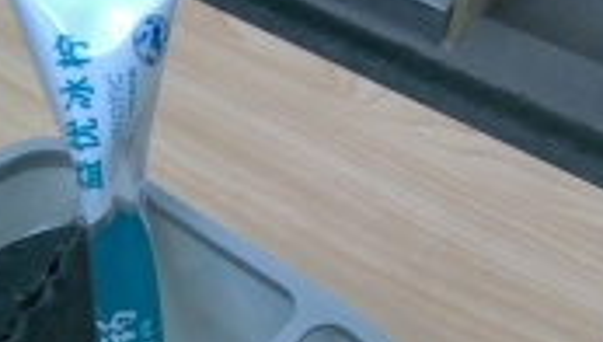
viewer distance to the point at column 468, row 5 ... 150.1 centimetres
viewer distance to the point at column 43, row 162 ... 24.7 centimetres
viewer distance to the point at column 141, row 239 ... 21.5 centimetres
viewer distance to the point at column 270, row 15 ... 157.6 centimetres
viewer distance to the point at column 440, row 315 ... 34.5 centimetres
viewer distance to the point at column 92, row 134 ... 19.0 centimetres
